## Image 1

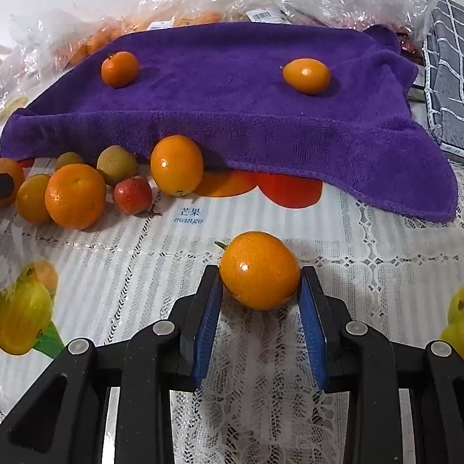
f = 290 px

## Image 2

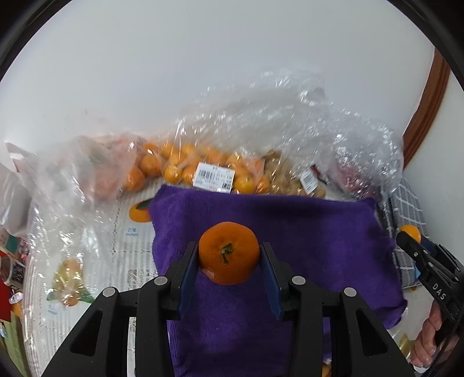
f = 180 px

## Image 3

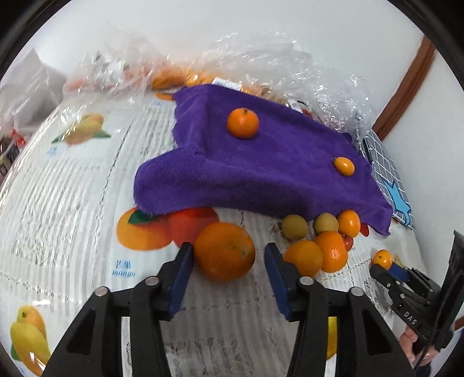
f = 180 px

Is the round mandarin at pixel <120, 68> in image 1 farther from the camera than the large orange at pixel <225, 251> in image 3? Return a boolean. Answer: true
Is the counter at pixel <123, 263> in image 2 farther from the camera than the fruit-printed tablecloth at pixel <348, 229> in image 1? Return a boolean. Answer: true
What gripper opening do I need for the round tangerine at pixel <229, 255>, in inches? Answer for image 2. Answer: around 1.5 inches
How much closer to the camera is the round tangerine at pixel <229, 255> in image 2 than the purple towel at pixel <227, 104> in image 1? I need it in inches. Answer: 4.8 inches
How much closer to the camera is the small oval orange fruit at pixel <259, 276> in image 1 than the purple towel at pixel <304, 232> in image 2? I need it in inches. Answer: 5.6 inches
